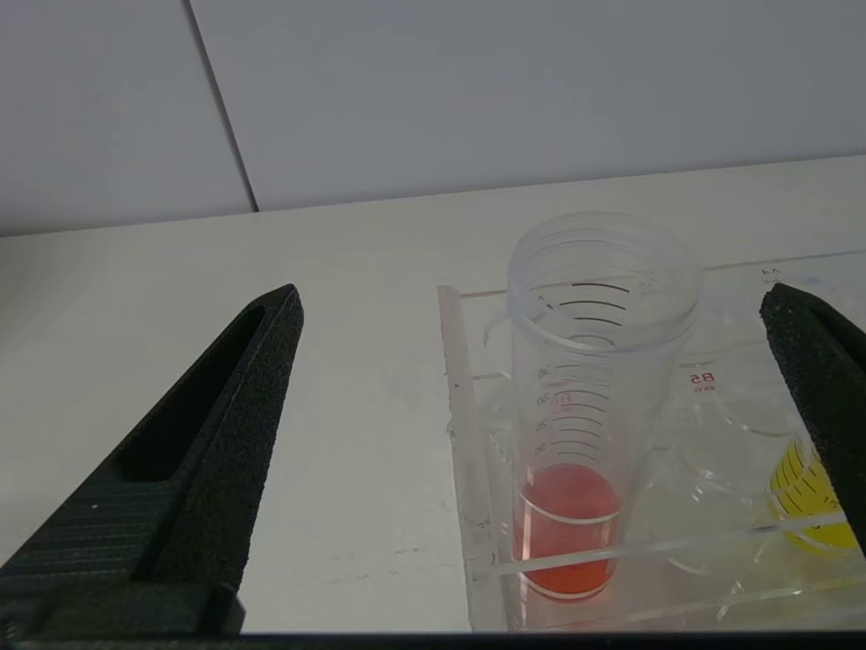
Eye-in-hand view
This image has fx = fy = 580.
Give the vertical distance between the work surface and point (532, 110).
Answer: 4.5 cm
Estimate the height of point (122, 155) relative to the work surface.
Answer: 4.0 cm
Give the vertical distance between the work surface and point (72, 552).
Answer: 12.7 cm
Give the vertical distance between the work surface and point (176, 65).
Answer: 8.3 cm
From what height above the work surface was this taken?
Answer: 18.6 cm
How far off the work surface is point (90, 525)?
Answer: 12.6 cm
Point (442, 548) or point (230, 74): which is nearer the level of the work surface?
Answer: point (442, 548)
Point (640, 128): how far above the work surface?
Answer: 2.8 cm
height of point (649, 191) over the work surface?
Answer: 0.0 cm
